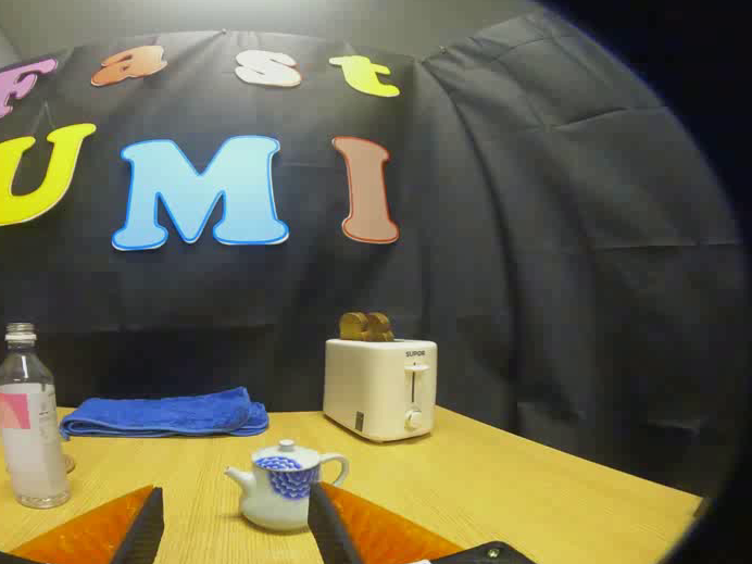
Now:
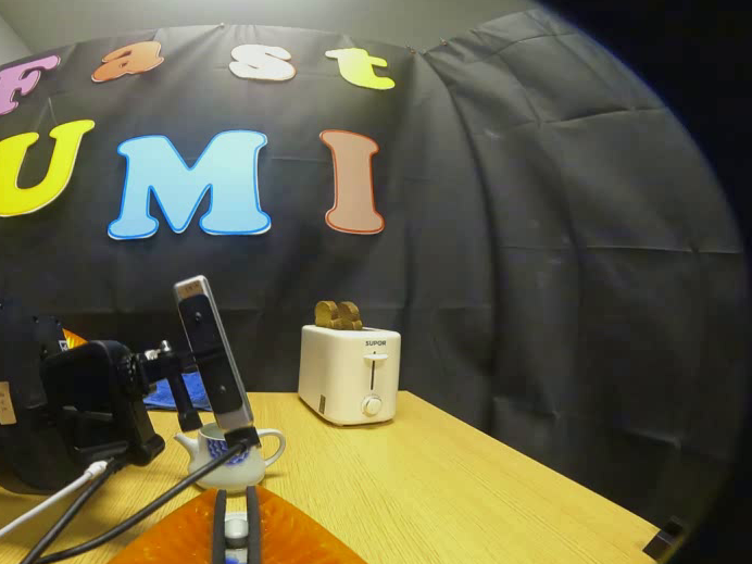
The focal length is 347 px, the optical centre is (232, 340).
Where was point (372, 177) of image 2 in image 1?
[385, 185]
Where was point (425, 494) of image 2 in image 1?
[495, 505]
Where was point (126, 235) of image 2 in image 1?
[132, 245]
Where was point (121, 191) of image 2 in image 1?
[126, 199]
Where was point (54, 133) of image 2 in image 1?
[52, 137]
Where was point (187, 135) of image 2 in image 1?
[195, 140]
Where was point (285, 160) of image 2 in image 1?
[297, 166]
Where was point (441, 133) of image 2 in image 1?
[447, 140]
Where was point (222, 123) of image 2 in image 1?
[230, 128]
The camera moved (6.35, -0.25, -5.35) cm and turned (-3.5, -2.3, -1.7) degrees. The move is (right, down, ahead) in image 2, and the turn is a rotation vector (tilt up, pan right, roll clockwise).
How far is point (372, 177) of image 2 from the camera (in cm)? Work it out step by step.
Match in image 1: (385, 185)
Lens distortion: too large to triangulate
Depth by eye ≈ 71.0 cm
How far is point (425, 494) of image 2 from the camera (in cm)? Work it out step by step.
Match in image 1: (495, 505)
Lens distortion: too large to triangulate
Depth by eye ≈ 28.5 cm
